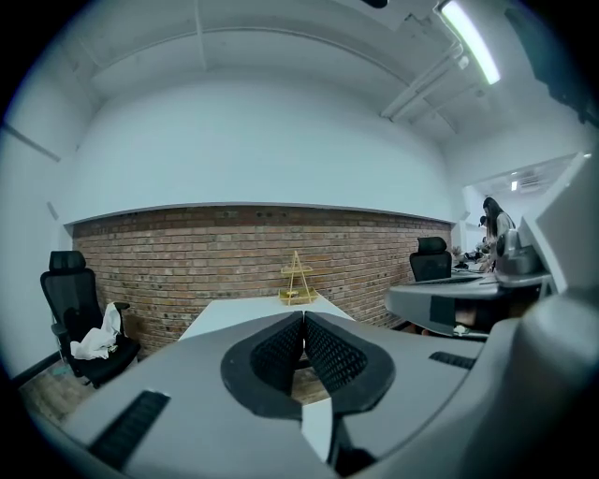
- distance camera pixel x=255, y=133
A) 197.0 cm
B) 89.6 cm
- B
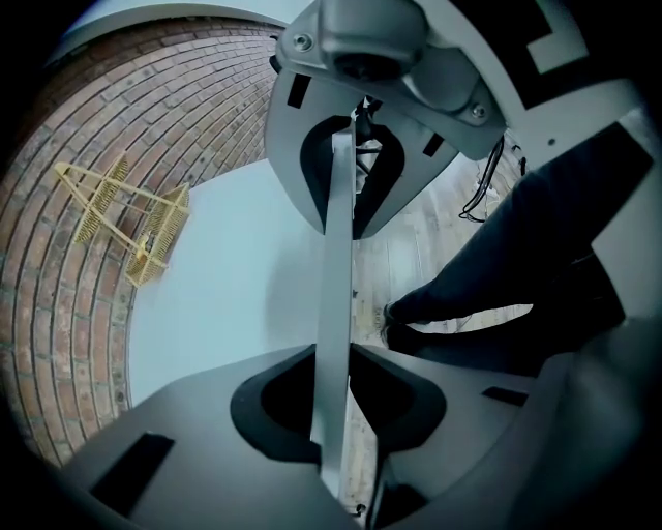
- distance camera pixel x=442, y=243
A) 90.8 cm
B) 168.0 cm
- A
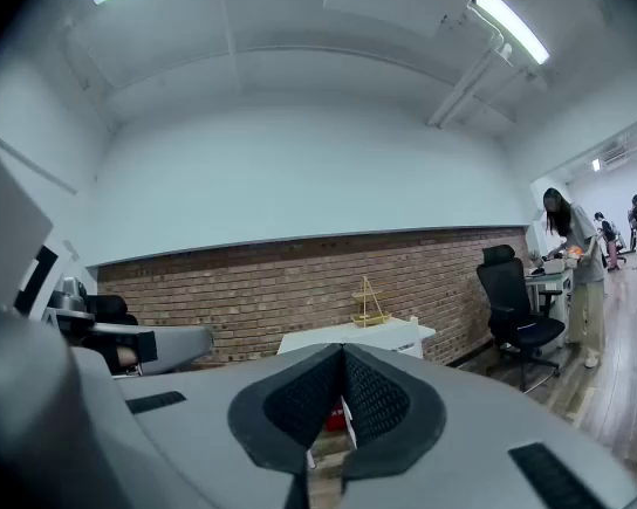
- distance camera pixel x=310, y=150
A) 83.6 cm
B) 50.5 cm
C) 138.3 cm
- C
